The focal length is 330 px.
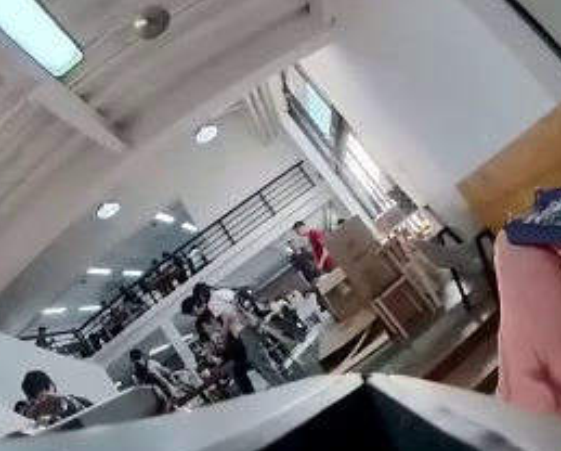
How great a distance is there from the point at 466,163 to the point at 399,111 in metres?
0.717

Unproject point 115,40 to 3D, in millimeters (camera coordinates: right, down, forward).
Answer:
(-1011, -1056, 1755)

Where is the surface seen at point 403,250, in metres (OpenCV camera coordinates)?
(1.036, 0.219, 2.622)

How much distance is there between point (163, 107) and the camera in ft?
7.800

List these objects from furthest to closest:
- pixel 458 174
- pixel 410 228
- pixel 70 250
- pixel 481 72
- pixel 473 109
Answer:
pixel 70 250, pixel 410 228, pixel 458 174, pixel 473 109, pixel 481 72

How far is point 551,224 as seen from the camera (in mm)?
442

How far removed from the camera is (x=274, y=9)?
2.220 m

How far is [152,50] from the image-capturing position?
78.26 inches

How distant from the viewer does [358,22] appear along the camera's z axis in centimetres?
206.5

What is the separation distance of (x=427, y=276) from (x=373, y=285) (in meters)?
0.469

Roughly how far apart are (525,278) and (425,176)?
2343mm

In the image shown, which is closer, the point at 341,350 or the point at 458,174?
the point at 458,174

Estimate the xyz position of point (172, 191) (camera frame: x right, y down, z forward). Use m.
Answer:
(-1.521, -0.459, 4.633)

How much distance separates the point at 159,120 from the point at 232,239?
2.597 m

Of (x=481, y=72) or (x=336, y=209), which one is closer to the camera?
(x=481, y=72)

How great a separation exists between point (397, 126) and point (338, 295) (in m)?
1.855

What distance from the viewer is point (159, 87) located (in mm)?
2300

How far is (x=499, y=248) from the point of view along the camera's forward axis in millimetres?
574

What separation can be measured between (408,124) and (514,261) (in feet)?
6.878

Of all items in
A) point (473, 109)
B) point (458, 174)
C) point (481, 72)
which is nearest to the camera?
point (481, 72)

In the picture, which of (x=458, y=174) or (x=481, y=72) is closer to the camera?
(x=481, y=72)

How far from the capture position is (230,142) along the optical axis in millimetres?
4643

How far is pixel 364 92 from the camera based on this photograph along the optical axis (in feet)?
8.824
